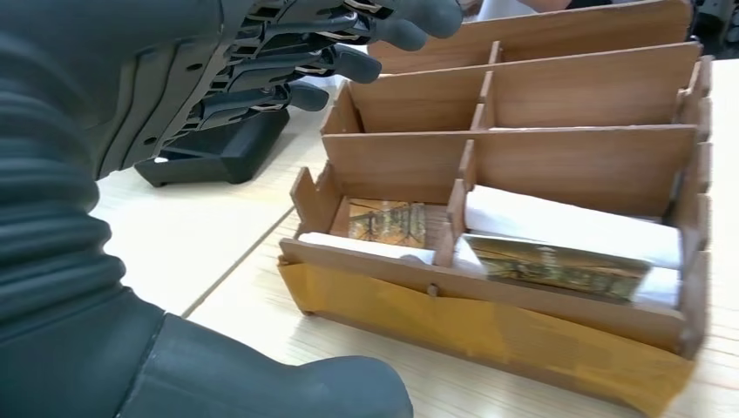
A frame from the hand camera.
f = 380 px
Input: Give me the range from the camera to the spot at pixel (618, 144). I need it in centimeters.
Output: 18.1
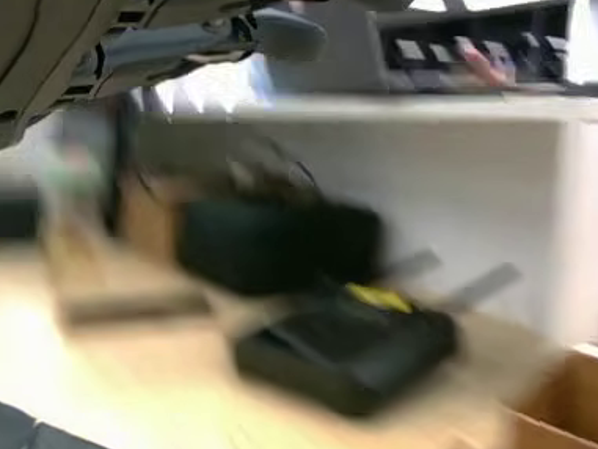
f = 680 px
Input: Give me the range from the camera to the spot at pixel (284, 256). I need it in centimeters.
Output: 84.5
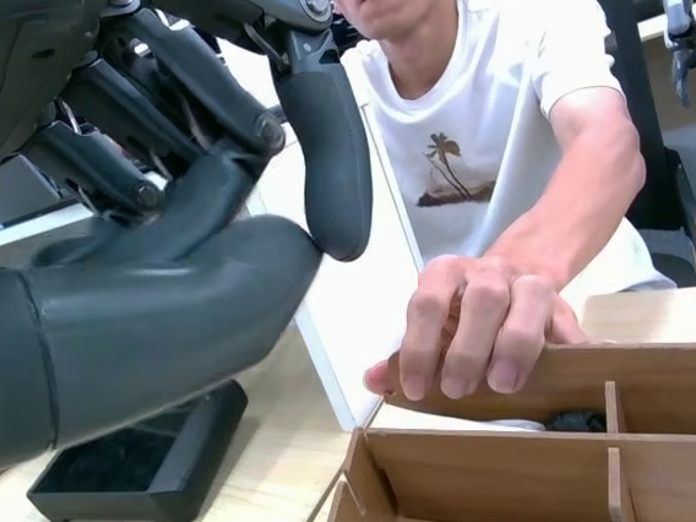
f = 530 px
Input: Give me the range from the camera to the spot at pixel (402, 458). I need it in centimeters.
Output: 23.1
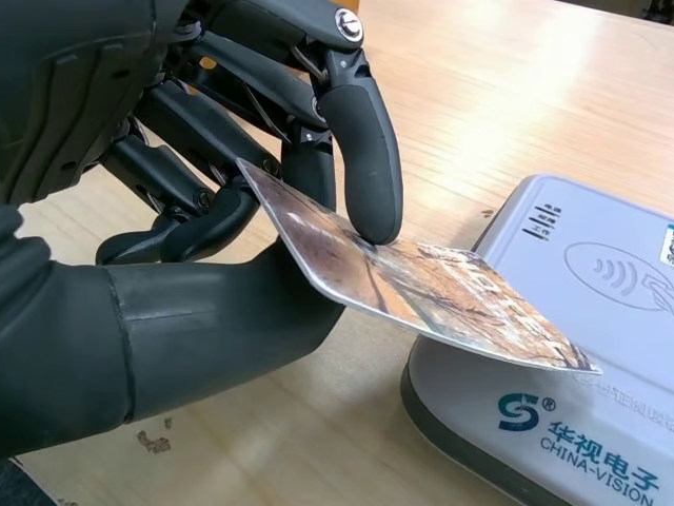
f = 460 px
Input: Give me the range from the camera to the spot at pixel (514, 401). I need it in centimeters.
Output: 11.0
